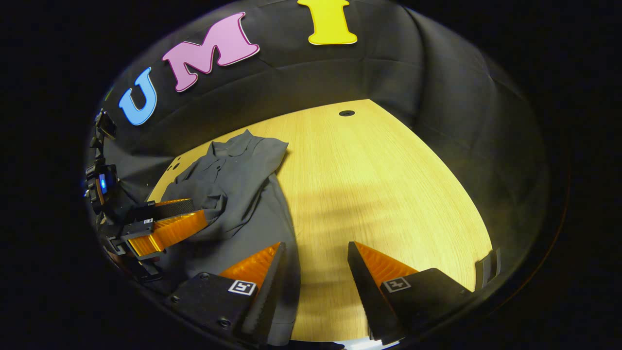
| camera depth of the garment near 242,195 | 10.7 inches |
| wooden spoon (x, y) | No wooden spoon in view |
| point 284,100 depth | 20.8 inches |
